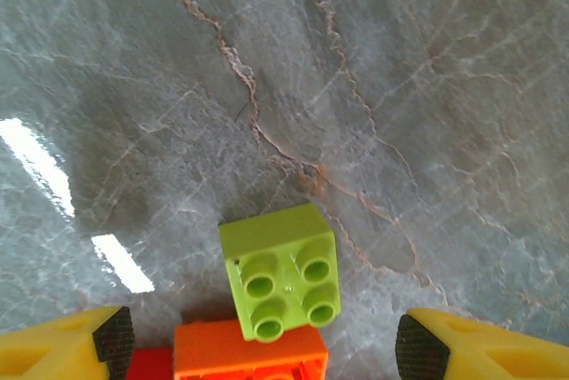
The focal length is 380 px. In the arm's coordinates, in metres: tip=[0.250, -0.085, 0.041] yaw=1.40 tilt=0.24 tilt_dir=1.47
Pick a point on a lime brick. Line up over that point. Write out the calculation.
Lime brick: at (282, 271)
Spot straight below the gripper: (255, 297)
Gap right in the image ≈ 0.009 m
Gap up in the image ≈ 0.004 m
Image right, in the arm's axes = (cos(yaw), sin(yaw)) = (cos(1.40), sin(1.40)) = (0.170, 0.985)
Image up, in the arm's axes = (-sin(yaw), cos(yaw)) = (-0.985, 0.170)
Move = gap right · image right + gap up · image up = 0.009 · (0.170, 0.985) + 0.004 · (-0.985, 0.170) = (-0.002, 0.010) m
Target = tip + move = (0.250, -0.085) + (-0.002, 0.010) = (0.248, -0.075) m
Distance to move = √((-0.002)² + 0.010²) = 0.010 m
Already lined up (within 0.02 m)? 0.010 < 0.02, so yes
